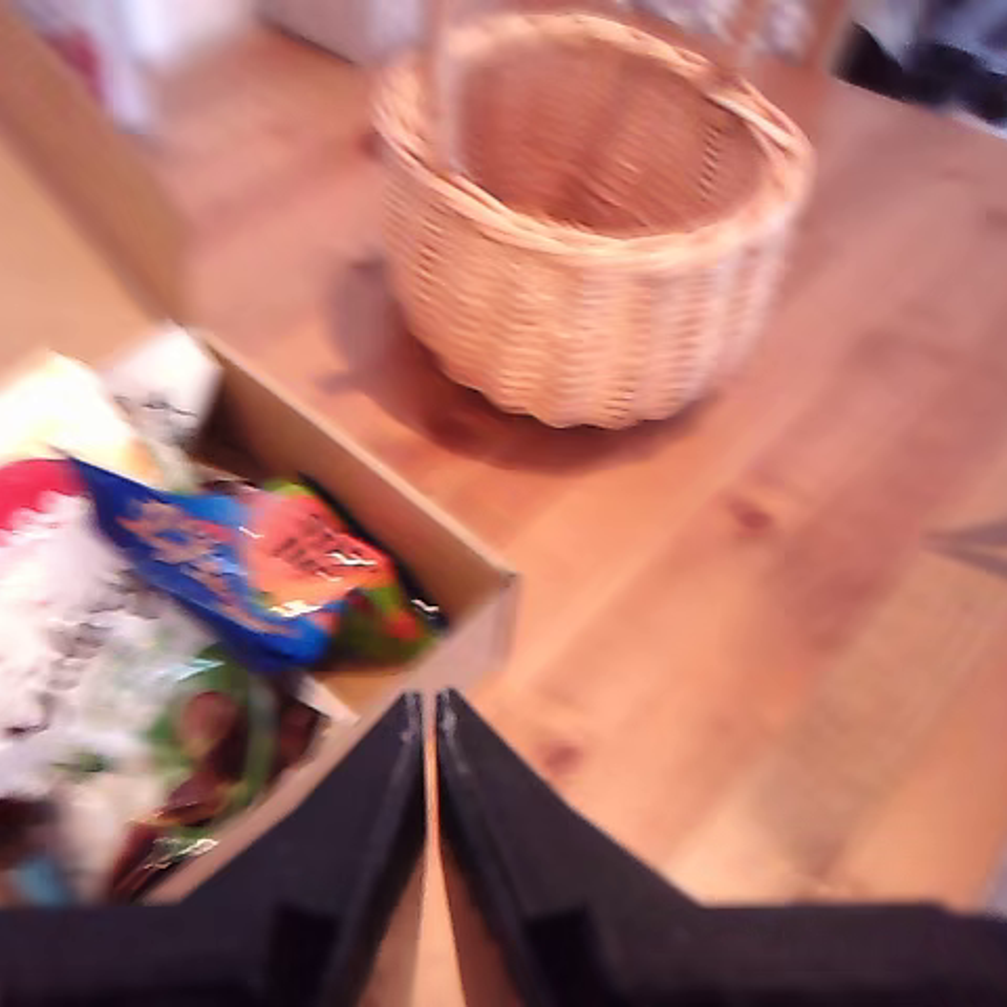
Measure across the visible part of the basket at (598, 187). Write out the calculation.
Physical span ≈ 19.1 cm
Opposite edges: (384, 213), (796, 213)
Span in pixels = 796 − 384 = 412 px
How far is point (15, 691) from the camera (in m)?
0.320
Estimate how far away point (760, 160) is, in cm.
45.1
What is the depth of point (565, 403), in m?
0.458
